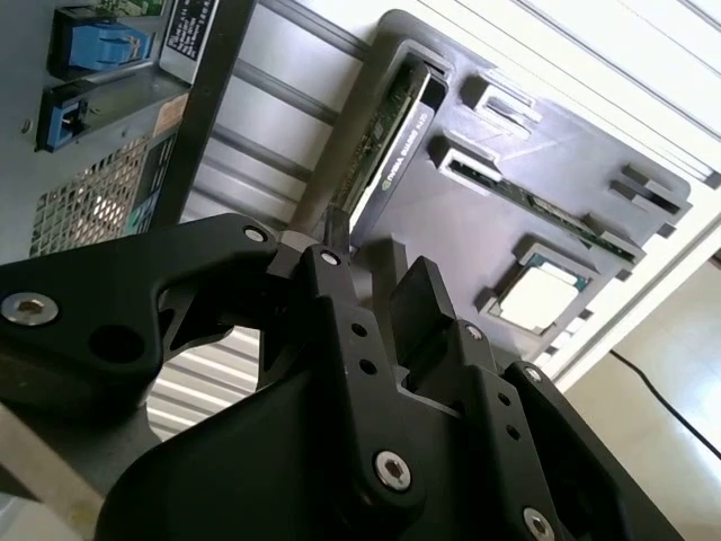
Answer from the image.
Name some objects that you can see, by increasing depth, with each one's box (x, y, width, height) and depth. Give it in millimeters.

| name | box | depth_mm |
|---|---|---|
| green RAM module | [448, 160, 187, 104] | 265 |
| gray plastic tray | [291, 11, 398, 349] | 266 |

